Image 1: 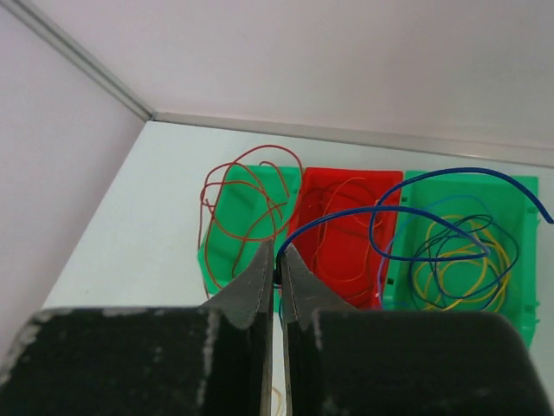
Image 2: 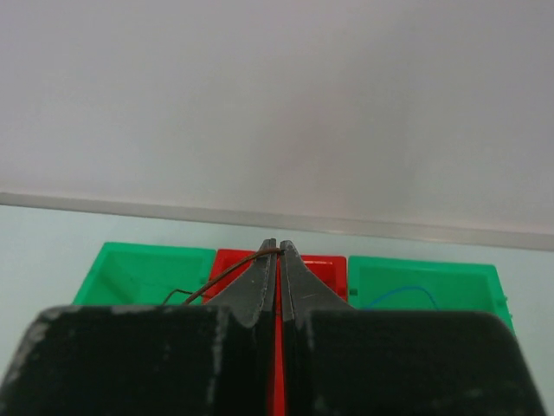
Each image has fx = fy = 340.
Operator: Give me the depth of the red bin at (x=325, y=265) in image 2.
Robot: approximately 0.301m
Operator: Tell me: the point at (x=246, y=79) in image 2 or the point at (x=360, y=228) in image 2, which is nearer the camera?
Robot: the point at (x=246, y=79) in image 2
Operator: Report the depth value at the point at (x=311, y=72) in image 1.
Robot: approximately 0.444m
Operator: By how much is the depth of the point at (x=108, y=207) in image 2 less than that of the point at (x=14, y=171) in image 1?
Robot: 0.118m
